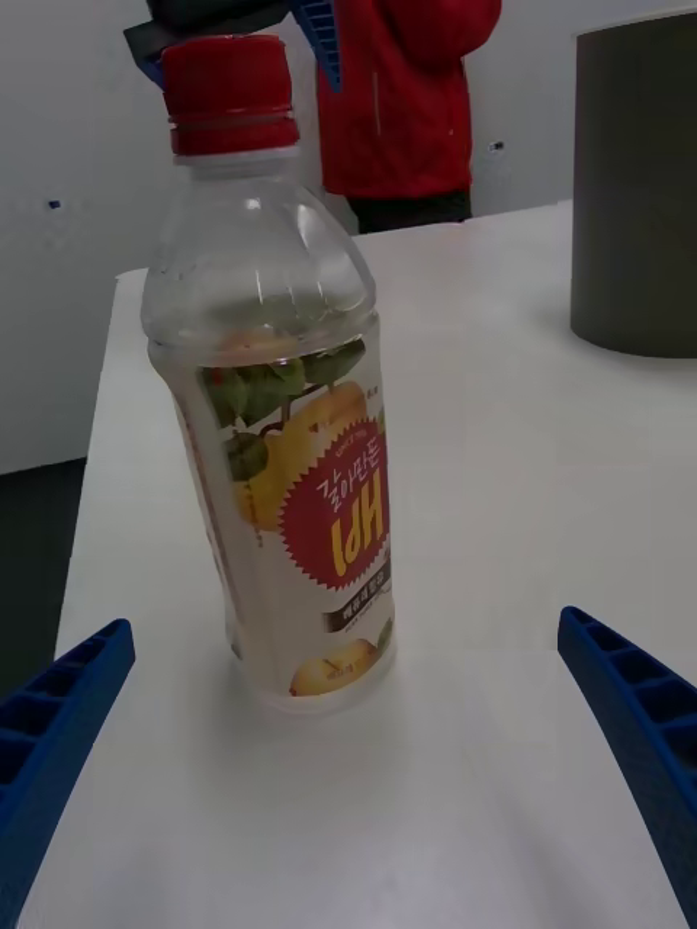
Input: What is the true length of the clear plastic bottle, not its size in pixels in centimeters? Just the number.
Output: 20.1
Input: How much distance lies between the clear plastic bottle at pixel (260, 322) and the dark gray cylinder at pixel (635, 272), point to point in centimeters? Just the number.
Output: 40.7
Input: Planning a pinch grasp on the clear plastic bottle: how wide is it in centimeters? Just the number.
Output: 6.0
